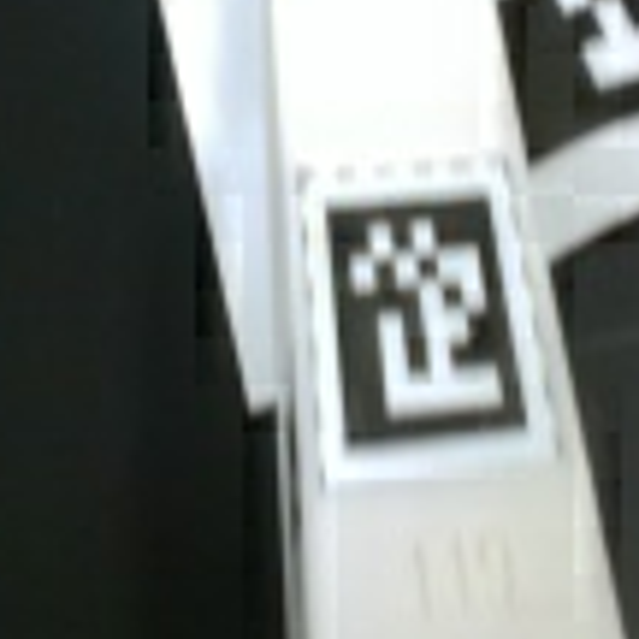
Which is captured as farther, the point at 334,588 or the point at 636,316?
the point at 636,316

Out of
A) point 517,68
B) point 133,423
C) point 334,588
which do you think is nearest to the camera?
point 334,588

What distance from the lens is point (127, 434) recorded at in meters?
0.134

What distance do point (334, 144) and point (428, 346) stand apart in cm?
2.1

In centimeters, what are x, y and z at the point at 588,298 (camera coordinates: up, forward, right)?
(0.2, 14.5, 4.3)

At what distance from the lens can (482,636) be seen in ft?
0.278

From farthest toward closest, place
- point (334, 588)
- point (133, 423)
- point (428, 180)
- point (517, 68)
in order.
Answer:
point (517, 68)
point (133, 423)
point (428, 180)
point (334, 588)

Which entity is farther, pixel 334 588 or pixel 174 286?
pixel 174 286

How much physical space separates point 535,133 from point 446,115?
1.98 inches

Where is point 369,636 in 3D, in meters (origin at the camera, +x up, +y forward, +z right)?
(-0.016, 0.085, 0.005)

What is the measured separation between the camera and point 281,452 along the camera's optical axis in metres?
0.128

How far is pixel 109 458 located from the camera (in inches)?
5.20

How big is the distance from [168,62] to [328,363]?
0.077 meters

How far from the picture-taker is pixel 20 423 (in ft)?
0.441

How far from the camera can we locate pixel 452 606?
0.282ft

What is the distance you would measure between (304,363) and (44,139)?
0.075 meters

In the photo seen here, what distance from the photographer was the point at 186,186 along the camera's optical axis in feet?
0.499

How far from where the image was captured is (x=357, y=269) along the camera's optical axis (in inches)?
4.02

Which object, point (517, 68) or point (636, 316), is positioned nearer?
point (636, 316)

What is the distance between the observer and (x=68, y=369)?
0.452ft

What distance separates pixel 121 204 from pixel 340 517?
0.237ft

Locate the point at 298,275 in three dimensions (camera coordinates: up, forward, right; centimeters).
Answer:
(0.3, 10.2, -0.2)
